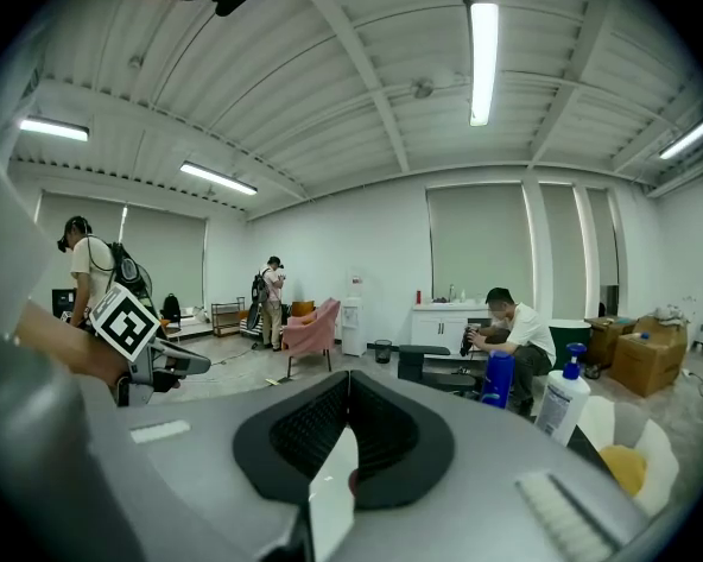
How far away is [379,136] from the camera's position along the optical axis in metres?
1.834

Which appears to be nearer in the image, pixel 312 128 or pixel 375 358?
pixel 312 128

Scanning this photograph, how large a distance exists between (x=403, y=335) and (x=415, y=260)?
1104 mm

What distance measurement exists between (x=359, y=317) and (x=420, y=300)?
0.877m

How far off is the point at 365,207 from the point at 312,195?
97.7 centimetres

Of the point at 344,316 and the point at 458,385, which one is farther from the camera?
the point at 344,316

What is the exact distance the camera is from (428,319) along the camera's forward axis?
195.2cm

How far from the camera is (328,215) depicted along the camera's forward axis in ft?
10.152

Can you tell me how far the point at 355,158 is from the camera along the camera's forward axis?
229.3cm

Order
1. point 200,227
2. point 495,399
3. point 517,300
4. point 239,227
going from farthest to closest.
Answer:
point 239,227, point 200,227, point 517,300, point 495,399

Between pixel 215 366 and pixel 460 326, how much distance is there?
300.3 centimetres

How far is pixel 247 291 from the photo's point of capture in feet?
12.862

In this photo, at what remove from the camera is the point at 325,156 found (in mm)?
2208

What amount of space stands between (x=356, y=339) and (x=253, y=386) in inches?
55.54

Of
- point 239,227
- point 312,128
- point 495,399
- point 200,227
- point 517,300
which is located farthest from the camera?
point 239,227

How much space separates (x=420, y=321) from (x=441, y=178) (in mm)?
2106

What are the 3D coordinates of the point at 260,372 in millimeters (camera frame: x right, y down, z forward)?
(-1077, 1081, 1862)

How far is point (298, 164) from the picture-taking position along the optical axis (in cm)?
235.2

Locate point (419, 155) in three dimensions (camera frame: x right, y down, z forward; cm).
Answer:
(95.6, -177.1, 215.1)

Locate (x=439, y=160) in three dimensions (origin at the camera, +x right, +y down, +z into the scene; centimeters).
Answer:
(123.1, -167.9, 210.4)

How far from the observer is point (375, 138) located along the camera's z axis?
188.1 cm

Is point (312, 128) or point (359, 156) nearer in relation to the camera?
point (312, 128)

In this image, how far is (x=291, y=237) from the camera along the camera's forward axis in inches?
134.96
